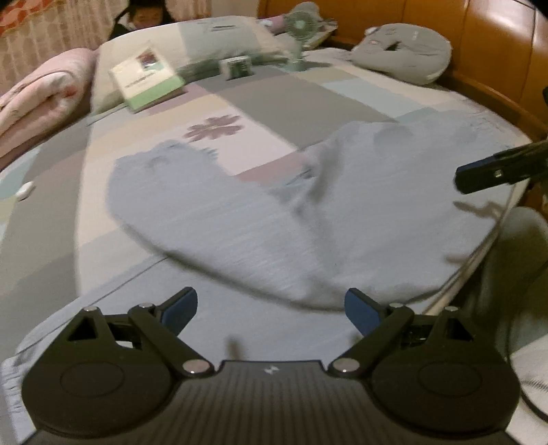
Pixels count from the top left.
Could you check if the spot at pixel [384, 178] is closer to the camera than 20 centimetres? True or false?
false

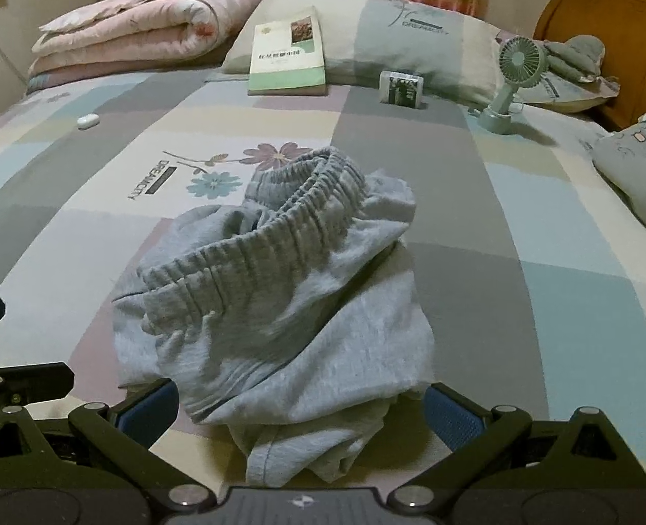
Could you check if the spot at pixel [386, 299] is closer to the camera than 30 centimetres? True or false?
true

